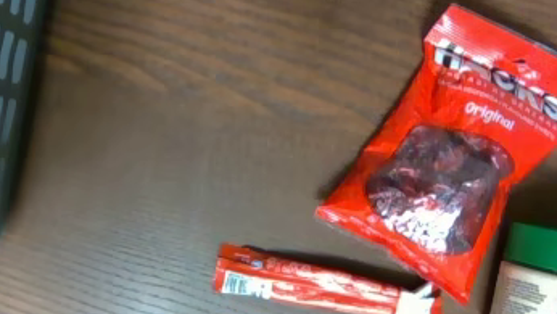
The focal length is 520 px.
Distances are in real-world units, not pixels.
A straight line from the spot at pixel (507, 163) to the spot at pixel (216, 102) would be 18.6 cm long.
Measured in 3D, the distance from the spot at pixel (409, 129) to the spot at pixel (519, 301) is 12.1 cm.
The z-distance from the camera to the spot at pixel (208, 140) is 35.7 cm.
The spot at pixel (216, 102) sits 35.7 cm from the camera.
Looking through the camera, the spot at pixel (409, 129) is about 34.7 cm away.
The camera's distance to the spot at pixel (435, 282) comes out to 34.2 cm.
